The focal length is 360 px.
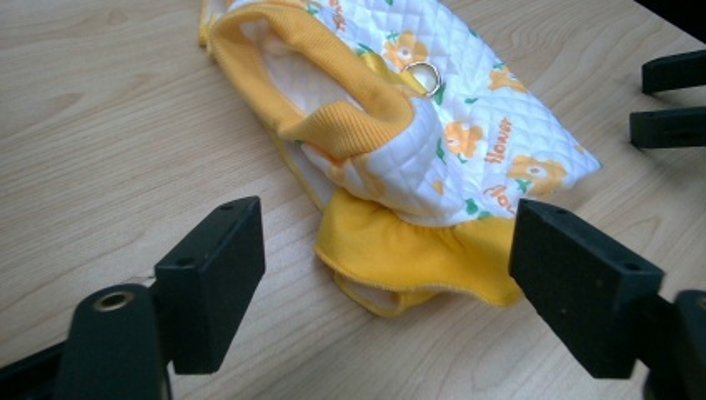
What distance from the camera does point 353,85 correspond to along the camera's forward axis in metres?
0.167

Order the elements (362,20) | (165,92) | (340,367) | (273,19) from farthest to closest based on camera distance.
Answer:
(362,20) > (165,92) > (273,19) > (340,367)

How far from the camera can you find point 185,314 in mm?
67

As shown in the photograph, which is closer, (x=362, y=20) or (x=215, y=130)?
(x=215, y=130)

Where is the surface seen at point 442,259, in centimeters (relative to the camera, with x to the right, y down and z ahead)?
(3.6, 2.4, 14.8)

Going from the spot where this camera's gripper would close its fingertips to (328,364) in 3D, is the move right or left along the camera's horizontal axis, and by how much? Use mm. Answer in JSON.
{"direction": "left", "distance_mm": 19}

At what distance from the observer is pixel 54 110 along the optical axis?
18.0 centimetres

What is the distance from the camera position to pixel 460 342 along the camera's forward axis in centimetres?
15.1

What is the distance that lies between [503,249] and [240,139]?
13.7 cm

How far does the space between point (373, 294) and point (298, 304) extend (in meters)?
0.031

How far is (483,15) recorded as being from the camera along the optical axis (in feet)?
0.953

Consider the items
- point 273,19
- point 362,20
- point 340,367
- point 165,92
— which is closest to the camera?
point 340,367

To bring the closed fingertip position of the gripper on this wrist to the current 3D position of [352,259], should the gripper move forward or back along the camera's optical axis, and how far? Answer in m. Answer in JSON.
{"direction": "forward", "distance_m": 0.027}

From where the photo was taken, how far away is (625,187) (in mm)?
213

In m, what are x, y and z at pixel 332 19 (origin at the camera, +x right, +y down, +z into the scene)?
(-0.011, -0.095, 0.189)

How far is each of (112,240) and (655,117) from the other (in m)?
0.294

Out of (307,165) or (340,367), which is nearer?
(340,367)

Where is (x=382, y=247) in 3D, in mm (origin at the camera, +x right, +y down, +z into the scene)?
(12, 19, 146)

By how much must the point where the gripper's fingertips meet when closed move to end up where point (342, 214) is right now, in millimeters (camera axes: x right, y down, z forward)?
(-14, -2, 36)

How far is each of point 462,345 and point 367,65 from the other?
133 millimetres

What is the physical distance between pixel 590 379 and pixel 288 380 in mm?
126

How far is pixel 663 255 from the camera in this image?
19.0 centimetres

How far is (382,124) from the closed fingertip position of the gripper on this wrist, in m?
0.042

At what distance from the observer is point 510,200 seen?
0.175 metres

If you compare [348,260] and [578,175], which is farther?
[578,175]

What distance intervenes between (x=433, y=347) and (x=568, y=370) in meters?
0.059

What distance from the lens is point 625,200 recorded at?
0.207m
